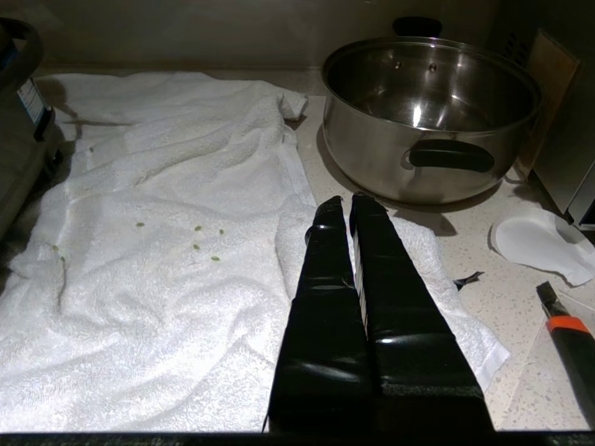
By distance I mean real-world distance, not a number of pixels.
**How far is pixel (483,153) away from pixel (579,127)?**
About 12.7 centimeters.

**What's the depth of pixel (484,180) in this frame?**
About 39.7 centimeters.

**Work out which of pixel (106,119) and pixel (579,127) is closer to the camera.**
Pixel (579,127).

**Compute the depth of pixel (483,153) in camera coordinates.**
About 32.4 centimeters.

**What's the z-distance of pixel (112,110) from the camera?**
About 57.8 centimeters.

**Check which of pixel (296,96) and pixel (510,280) is farther from the camera.**
Pixel (296,96).

**What's the length of the vector from pixel (484,180) to pixel (296,96)?**
About 28.0 centimeters.

